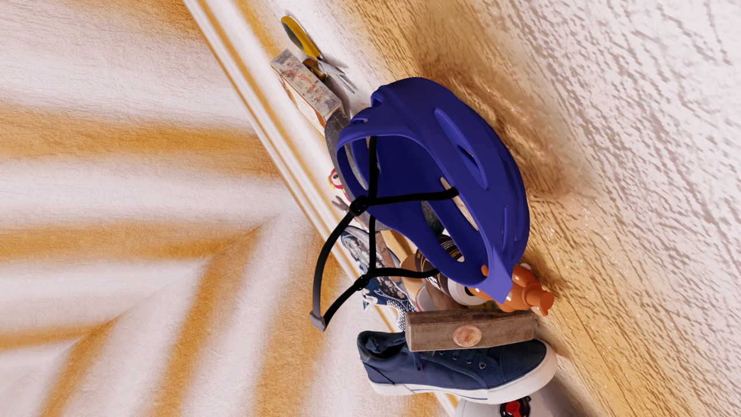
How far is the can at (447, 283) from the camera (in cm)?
72.2
